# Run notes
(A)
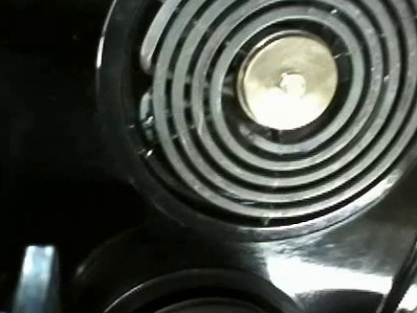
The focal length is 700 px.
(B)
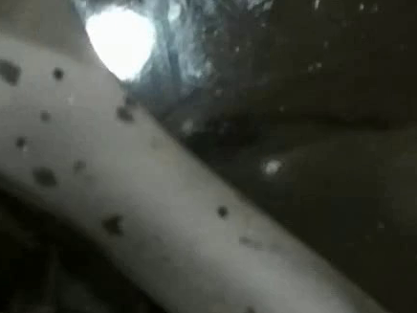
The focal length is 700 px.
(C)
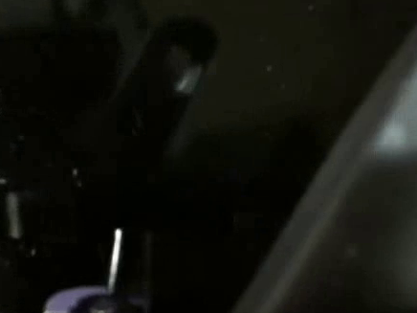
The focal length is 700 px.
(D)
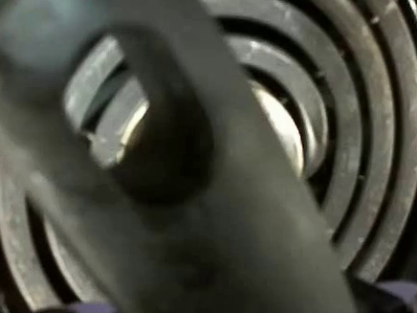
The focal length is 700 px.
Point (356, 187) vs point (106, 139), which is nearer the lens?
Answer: Point (106, 139)
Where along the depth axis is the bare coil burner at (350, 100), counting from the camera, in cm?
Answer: 21.1 centimeters
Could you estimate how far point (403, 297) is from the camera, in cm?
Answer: 14.9 centimeters
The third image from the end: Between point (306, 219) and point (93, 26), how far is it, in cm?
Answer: 9.9 centimeters
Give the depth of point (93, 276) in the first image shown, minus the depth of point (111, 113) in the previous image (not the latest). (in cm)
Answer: 29.2 centimeters
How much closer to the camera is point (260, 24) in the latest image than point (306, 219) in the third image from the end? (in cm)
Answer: 5.6 centimeters
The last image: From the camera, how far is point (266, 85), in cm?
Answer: 20.1 centimeters
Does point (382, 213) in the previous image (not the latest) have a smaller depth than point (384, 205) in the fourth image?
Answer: Yes
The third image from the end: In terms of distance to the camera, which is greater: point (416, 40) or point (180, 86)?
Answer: Point (416, 40)
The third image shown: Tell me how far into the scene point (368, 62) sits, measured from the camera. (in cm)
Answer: 21.7 centimeters
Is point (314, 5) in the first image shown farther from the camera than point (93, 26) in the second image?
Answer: Yes
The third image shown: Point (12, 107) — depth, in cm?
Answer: 18.5 centimeters
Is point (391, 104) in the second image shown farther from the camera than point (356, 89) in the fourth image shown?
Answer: Yes
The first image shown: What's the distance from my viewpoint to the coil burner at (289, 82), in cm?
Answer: 45.1 centimeters
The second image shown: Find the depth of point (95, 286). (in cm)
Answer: 21.5 centimeters
